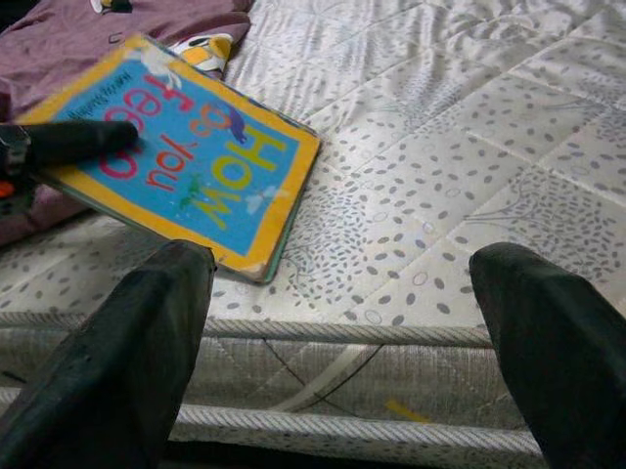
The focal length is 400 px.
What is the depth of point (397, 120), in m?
0.375
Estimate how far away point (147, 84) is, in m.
0.325
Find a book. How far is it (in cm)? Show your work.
Position in the image: (213, 175)
Endpoints: (61, 91), (293, 215)
Span in the image = √((293 - 61)² + (215 - 91)²) = 263 px
Physical span ≈ 19.3 cm
Distance from the camera = focal length × physical span / span in the image = 400 × 19.3 / 263 = 29.4 cm
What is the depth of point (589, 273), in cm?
24.3
